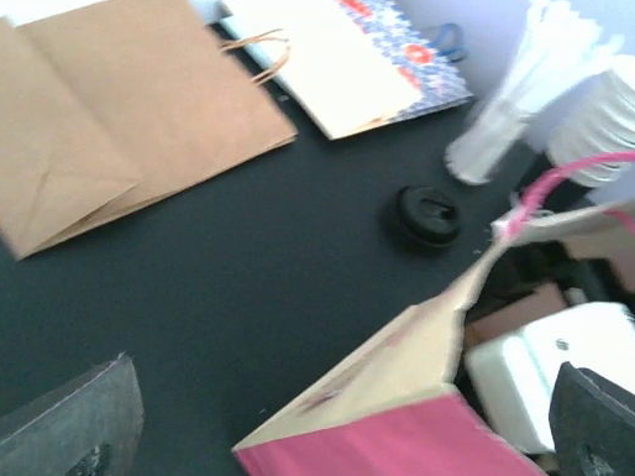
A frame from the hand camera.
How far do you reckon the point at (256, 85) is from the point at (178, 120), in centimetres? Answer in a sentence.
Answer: distance from the point at (256, 85) to the point at (178, 120) is roughly 11.0 centimeters
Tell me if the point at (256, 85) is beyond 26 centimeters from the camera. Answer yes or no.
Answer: Yes
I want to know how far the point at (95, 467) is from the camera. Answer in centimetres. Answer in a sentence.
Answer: From the lens, the point at (95, 467) is about 8.6 centimeters away.
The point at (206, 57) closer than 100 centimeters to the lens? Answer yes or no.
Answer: Yes
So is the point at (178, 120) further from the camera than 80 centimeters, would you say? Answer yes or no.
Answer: No
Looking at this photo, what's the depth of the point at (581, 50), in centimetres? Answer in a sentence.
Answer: From the lens, the point at (581, 50) is about 48.4 centimeters away.
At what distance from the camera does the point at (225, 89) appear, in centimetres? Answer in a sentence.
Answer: In camera coordinates, the point at (225, 89) has a depth of 56.2 centimeters.
